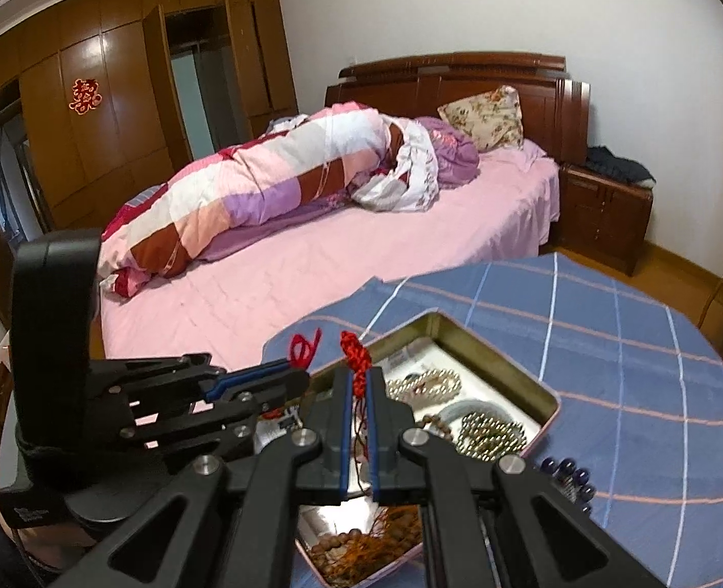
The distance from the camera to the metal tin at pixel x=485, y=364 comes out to 0.8 feet.
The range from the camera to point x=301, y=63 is 8.0 feet.
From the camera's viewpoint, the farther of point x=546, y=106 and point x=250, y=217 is point x=546, y=106.
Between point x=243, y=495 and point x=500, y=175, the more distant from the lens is point x=500, y=175.
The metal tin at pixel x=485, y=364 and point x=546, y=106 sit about 5.5 feet from each other.
